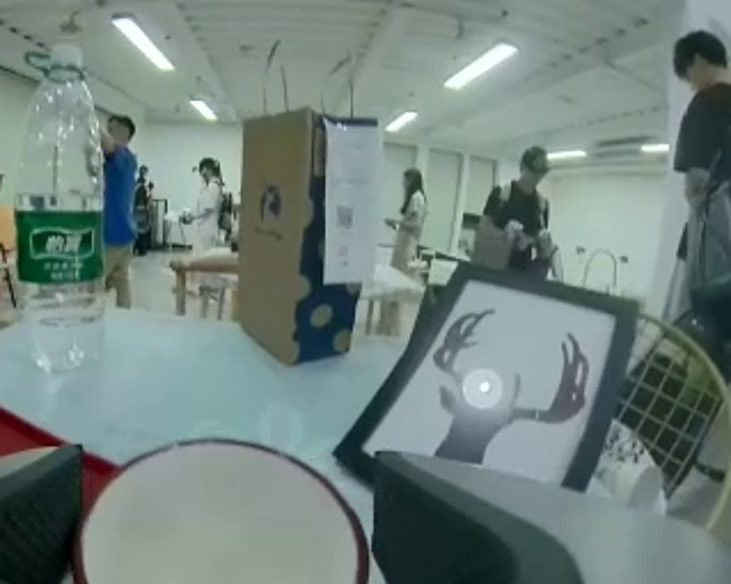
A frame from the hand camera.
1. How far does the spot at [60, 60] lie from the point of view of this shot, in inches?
approximately 8 inches
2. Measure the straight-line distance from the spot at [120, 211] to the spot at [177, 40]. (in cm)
approximately 233 centimetres
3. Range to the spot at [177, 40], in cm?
approximately 271 centimetres
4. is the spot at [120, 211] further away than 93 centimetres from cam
yes
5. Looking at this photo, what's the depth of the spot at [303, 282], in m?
approximately 0.36 metres
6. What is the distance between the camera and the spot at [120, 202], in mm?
approximately 1755 millimetres
